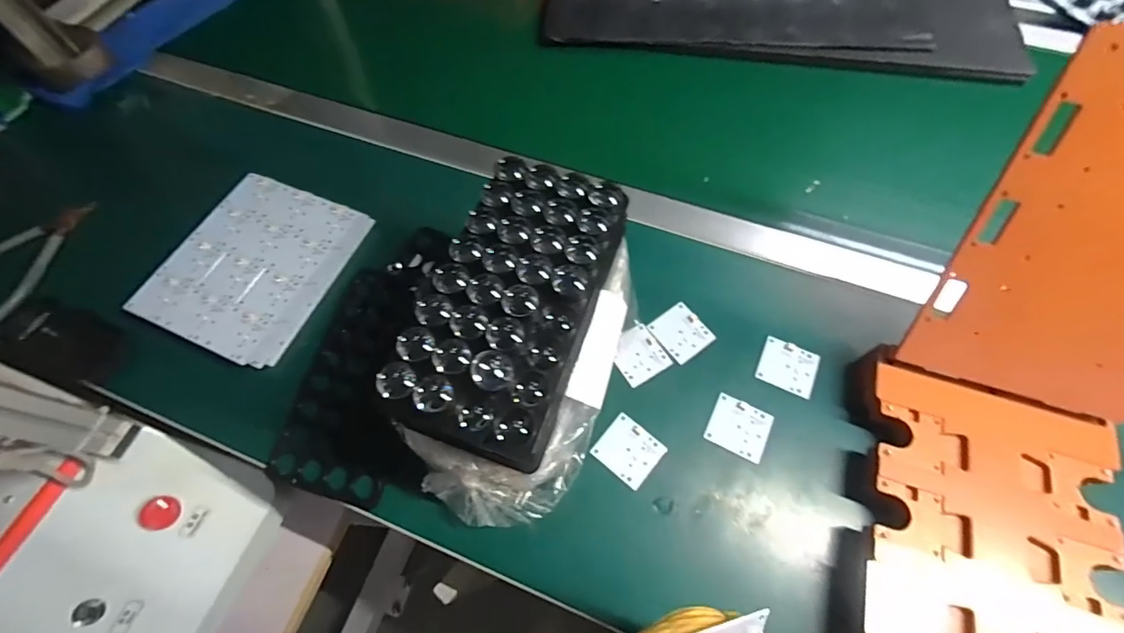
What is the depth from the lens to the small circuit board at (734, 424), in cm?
40.5
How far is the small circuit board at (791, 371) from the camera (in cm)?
43.0
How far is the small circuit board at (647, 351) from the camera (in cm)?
43.5
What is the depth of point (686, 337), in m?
0.443
